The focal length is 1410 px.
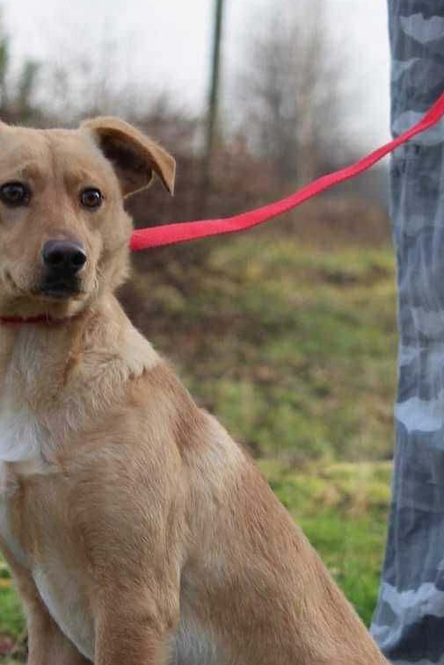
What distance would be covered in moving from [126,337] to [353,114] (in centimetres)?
2424

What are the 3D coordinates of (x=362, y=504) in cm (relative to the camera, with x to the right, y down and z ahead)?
(70, 85, 695)

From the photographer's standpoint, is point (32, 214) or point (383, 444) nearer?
point (32, 214)

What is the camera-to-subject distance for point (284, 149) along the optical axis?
62.2ft

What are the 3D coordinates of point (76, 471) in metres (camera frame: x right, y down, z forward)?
(-0.31, 0.30, 2.98)

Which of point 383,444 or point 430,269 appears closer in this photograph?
point 430,269

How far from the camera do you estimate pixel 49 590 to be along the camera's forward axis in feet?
10.2

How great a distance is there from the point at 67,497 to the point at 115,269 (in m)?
0.71

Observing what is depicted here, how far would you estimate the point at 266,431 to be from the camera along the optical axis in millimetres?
9033

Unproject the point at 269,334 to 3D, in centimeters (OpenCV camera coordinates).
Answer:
(42, 2, 1248)

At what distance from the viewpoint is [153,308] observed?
12.5 metres

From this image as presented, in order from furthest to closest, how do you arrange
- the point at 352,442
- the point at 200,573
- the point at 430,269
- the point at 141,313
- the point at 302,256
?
1. the point at 302,256
2. the point at 141,313
3. the point at 352,442
4. the point at 430,269
5. the point at 200,573

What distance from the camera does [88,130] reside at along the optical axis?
360cm

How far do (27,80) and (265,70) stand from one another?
12.6m

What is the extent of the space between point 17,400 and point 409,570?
135 cm

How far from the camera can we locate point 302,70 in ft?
87.0

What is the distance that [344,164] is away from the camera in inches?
737

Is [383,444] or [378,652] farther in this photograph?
[383,444]

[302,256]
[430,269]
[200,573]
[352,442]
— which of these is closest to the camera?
[200,573]

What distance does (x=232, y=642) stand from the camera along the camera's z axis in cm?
318

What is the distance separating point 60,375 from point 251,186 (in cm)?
1031

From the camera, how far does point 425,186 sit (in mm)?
3952

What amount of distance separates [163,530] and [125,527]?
0.10 meters
